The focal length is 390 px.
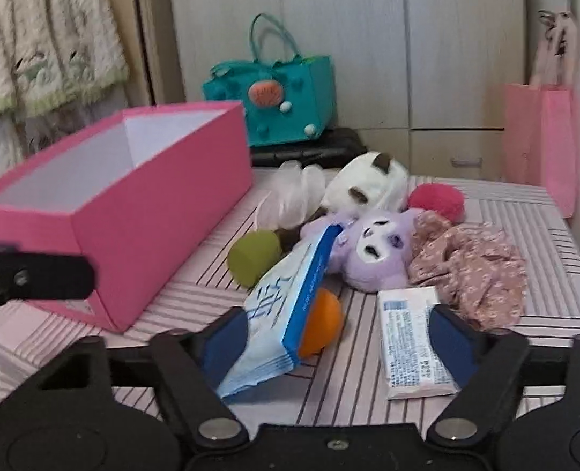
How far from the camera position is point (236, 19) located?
106.3 cm

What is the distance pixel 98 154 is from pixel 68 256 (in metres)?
0.41

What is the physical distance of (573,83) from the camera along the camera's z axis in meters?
0.62

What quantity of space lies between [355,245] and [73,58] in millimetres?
1246

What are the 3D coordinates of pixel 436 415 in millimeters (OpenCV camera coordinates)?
(82, 106, 205)

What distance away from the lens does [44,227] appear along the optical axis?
253mm

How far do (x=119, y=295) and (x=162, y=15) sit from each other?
129.3 cm

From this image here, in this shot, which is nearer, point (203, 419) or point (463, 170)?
point (203, 419)

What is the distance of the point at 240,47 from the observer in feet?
3.62

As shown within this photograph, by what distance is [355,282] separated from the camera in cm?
30.8

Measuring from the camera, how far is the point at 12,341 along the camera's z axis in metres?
0.29

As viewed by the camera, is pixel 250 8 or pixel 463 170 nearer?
pixel 250 8

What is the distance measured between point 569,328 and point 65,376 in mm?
305

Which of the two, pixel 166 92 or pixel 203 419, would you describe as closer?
pixel 203 419

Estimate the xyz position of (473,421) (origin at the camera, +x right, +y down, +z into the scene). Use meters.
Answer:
(0.029, 0.031, 0.056)

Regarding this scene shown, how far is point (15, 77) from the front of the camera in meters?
0.92

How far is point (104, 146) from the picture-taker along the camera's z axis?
506 millimetres
